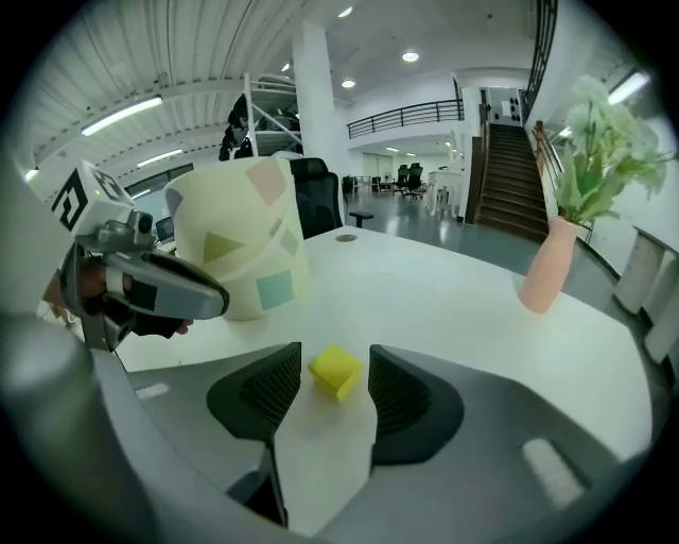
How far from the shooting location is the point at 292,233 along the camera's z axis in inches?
7.59

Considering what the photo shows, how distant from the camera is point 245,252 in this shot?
0.155 meters

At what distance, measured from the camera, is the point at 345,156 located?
5565mm

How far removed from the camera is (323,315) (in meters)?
0.193

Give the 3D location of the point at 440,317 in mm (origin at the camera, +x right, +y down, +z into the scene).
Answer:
(122, 59, 166)

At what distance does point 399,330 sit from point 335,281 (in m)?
0.127

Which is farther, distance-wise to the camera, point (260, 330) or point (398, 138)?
point (398, 138)

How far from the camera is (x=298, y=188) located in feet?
3.890

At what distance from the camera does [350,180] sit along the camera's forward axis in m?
5.093

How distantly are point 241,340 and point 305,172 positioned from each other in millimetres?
1297

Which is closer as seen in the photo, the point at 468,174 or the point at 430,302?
the point at 430,302

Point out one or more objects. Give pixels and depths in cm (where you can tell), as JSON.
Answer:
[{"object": "small yellow block", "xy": [336, 370], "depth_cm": 10.3}, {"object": "vase", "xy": [544, 274]}, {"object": "white table", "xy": [446, 307], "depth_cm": 17.7}]

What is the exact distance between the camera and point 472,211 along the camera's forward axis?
6.039 feet

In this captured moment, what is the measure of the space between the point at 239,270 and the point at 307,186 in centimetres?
124.1

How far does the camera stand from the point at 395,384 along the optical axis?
64 mm

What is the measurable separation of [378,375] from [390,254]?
0.270 meters

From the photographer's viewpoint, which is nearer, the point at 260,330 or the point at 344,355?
the point at 344,355

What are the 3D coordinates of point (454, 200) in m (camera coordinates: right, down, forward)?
(1.849, -1.056, 2.097)
